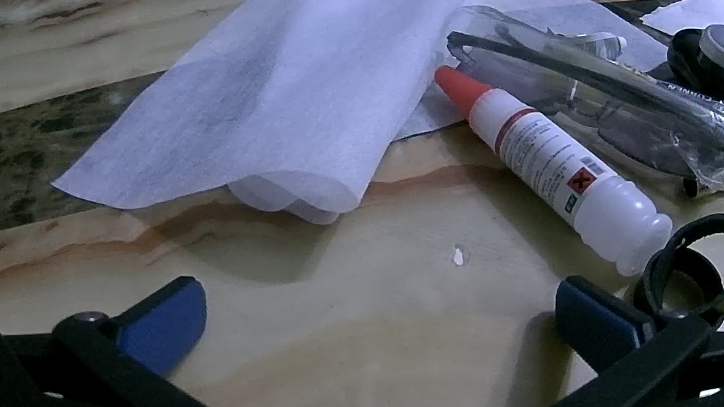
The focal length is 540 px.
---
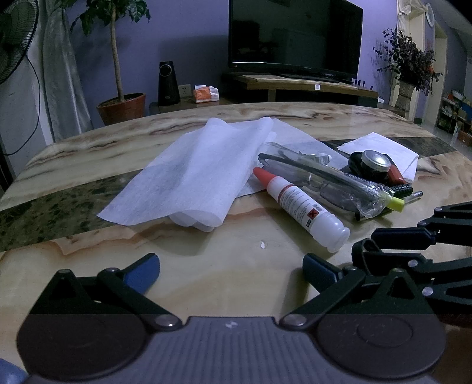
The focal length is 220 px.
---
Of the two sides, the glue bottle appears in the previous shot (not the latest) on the right.
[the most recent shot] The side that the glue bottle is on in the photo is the right.
